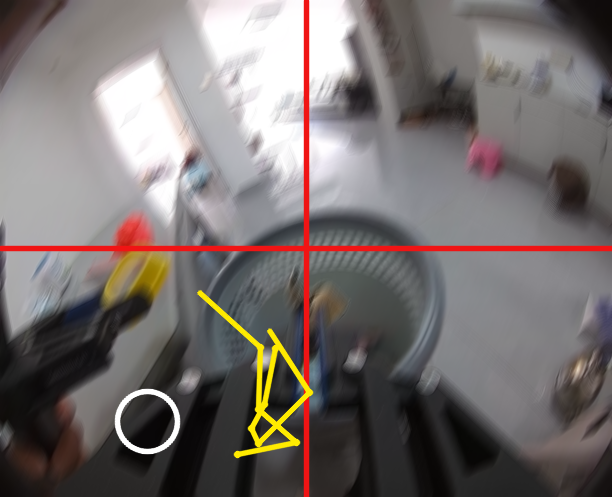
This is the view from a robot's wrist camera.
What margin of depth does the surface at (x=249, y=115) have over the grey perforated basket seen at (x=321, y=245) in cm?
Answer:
Roughly 499.1 cm farther from the camera.
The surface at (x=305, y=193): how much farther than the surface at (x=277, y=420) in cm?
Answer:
Something like 185.8 cm.
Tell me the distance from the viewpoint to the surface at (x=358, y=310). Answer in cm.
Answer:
I'd say 39.6 cm.
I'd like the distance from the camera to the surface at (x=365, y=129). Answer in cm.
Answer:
The surface at (x=365, y=129) sits about 296.0 cm away.
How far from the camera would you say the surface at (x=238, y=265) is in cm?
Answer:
31.0 cm, roughly.
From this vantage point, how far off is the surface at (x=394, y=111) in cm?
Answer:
Its depth is about 267.3 cm.
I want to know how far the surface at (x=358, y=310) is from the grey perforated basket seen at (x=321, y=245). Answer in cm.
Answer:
Roughly 13.8 cm.
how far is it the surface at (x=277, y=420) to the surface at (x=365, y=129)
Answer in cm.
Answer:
Approximately 357.8 cm.
